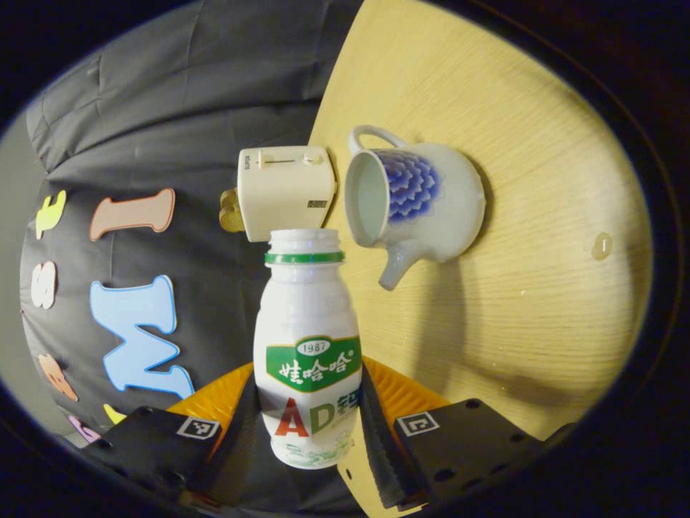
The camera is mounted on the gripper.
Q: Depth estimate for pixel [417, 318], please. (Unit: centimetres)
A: 20.1 cm
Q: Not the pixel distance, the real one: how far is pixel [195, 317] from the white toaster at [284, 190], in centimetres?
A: 40.1 cm
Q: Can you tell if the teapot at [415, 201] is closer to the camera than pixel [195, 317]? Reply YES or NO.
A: YES
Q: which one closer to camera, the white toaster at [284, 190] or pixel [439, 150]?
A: pixel [439, 150]
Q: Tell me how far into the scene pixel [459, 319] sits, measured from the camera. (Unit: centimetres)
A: 15.1 cm
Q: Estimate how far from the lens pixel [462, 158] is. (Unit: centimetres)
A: 11.0 cm
